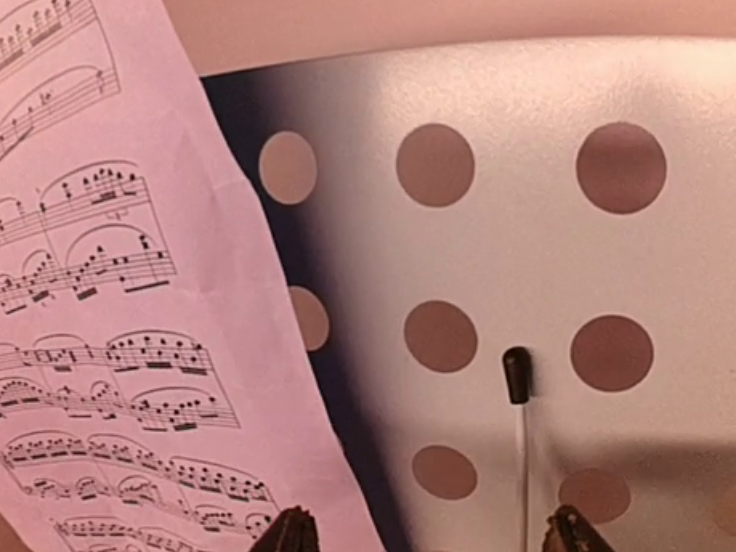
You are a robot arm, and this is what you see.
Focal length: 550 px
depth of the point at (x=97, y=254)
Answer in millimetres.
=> 138 mm
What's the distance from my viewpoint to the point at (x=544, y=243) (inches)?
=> 5 in
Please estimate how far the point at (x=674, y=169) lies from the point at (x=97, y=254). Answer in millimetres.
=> 145 mm
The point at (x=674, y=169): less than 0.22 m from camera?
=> yes
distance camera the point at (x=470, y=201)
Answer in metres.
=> 0.12 m
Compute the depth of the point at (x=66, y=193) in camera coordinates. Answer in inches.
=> 5 in
